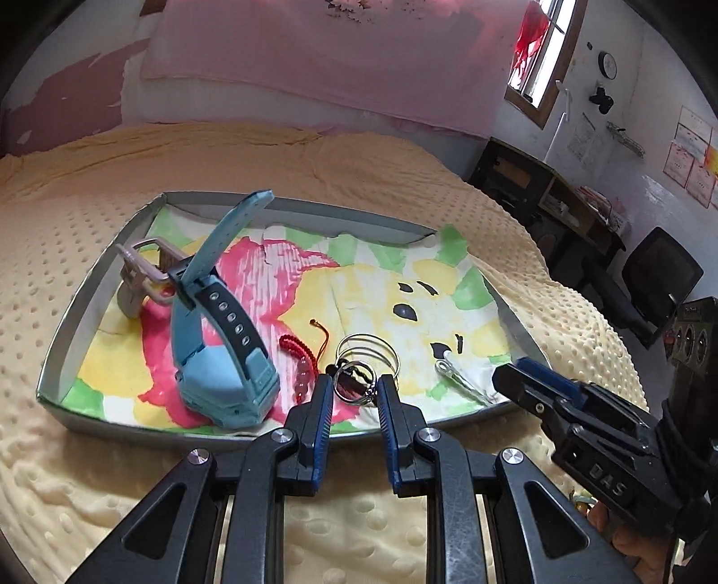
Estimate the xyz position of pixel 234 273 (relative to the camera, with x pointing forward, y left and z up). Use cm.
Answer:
(21.0, 9.9, 3.3)

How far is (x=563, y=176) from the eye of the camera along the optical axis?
111.8 cm

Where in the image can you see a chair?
(660, 279)

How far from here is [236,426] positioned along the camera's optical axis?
114 millimetres

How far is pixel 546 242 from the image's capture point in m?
0.833

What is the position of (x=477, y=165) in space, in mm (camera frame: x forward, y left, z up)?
(993, -532, 644)

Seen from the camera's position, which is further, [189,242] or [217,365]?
[189,242]

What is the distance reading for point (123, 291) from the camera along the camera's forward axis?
14.5 cm

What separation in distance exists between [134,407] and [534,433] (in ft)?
0.887

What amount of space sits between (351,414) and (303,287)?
0.114 meters

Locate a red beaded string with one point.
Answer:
(301,360)

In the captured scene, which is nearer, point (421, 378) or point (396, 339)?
point (421, 378)

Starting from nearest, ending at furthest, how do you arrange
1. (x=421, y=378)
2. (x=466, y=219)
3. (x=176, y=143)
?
(x=421, y=378), (x=466, y=219), (x=176, y=143)

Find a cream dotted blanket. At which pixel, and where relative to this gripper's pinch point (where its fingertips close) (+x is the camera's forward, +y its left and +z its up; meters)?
(359, 517), offset (-0.028, -0.002, -0.060)

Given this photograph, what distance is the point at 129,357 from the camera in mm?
126

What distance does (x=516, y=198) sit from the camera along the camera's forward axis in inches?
32.79

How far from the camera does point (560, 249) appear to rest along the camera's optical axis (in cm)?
150.8

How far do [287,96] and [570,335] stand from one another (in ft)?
3.212

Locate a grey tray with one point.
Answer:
(81, 310)

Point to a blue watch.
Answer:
(225,360)

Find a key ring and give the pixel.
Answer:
(352, 384)

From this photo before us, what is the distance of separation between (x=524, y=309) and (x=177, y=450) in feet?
1.192

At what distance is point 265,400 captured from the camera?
119 millimetres
